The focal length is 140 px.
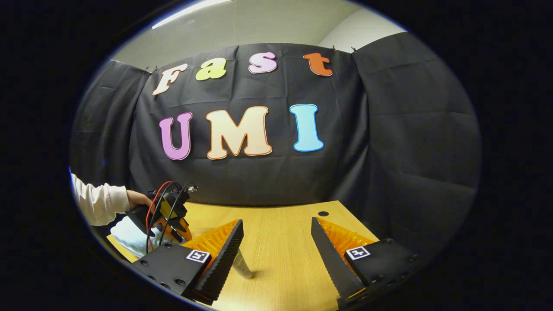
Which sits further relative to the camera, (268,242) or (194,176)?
(194,176)

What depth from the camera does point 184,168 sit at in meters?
0.701

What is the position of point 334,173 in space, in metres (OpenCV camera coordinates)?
(0.344, 0.093, 0.777)

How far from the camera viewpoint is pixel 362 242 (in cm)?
7.8

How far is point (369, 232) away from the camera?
0.409 metres

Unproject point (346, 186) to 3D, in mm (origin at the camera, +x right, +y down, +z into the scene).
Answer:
(441, 192, 788)

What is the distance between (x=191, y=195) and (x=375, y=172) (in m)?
1.183

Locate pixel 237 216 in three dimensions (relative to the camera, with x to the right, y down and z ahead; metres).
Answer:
(-0.213, 0.342, 0.662)

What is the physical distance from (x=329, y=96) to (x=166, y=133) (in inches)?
42.74

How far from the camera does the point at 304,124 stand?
74.4 centimetres

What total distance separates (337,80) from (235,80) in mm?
680

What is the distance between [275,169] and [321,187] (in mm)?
305

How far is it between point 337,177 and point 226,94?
0.885 meters

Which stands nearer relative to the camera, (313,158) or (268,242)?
(268,242)

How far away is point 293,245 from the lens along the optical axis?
43.6cm

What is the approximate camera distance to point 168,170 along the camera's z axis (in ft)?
2.271

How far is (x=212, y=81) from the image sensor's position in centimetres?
68.7

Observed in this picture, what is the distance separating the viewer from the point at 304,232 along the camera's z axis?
1.689ft

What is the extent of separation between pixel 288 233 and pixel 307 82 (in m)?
0.955

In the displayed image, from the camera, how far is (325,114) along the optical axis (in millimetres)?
745
